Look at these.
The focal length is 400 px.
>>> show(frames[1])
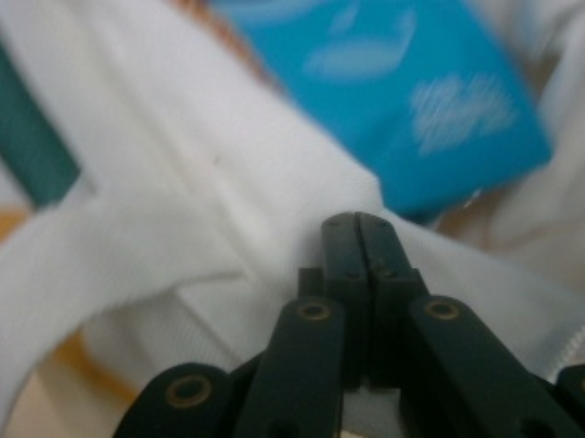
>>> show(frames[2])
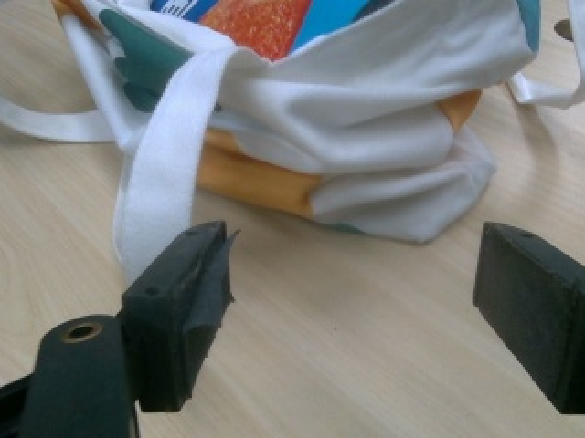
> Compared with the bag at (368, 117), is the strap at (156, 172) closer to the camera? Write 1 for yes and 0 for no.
1
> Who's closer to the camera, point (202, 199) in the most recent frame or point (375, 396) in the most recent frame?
point (375, 396) in the most recent frame
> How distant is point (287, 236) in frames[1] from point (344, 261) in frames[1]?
3.9 cm
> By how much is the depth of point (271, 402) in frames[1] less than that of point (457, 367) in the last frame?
11.6 cm
